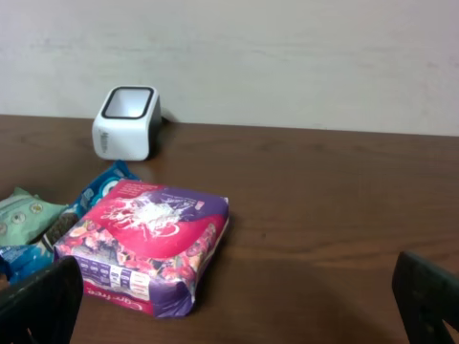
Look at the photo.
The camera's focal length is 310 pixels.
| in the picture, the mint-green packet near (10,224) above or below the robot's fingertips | above |
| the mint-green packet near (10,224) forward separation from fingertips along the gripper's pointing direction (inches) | 7 |
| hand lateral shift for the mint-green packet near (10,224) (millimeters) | left 226 |
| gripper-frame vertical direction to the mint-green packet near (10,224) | down |
